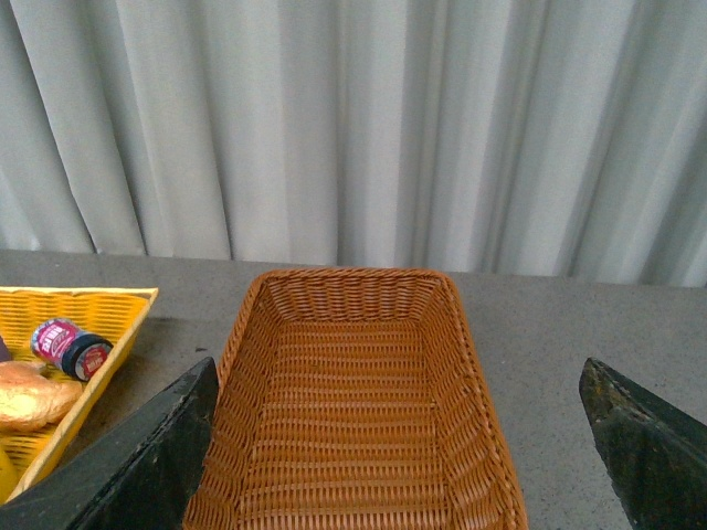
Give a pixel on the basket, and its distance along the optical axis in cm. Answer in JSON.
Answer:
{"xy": [354, 420], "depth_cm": 41.7}

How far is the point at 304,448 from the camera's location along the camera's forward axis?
1.276 ft

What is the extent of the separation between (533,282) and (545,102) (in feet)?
0.834

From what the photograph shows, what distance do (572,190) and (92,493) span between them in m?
0.658

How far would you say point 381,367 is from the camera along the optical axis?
47.9 centimetres

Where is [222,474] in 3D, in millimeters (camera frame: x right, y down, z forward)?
(-103, 161, 344)

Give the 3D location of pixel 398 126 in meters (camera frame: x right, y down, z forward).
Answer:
(0.058, -0.189, 0.576)

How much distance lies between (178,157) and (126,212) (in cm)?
14.6

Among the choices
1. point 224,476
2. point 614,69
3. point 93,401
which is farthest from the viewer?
point 614,69

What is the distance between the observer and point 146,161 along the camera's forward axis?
63.4 centimetres

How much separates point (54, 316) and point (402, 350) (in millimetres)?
418

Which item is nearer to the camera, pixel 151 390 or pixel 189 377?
pixel 189 377

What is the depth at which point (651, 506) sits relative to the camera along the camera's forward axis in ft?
0.259

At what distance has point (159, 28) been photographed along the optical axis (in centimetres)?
52.4

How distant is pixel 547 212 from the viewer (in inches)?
25.05

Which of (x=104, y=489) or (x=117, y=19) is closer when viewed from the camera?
(x=104, y=489)

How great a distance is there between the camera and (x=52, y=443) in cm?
34.6

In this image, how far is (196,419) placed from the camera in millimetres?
87
